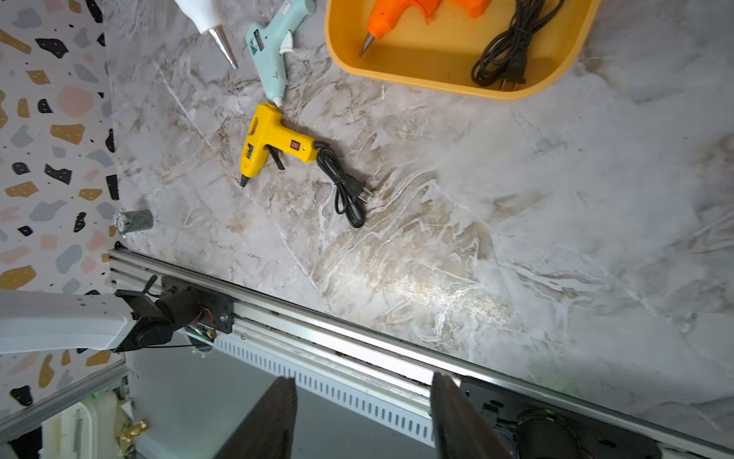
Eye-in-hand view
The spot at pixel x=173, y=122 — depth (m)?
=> 0.517
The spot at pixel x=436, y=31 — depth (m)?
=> 0.319
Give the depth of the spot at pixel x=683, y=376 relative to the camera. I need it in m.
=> 0.276
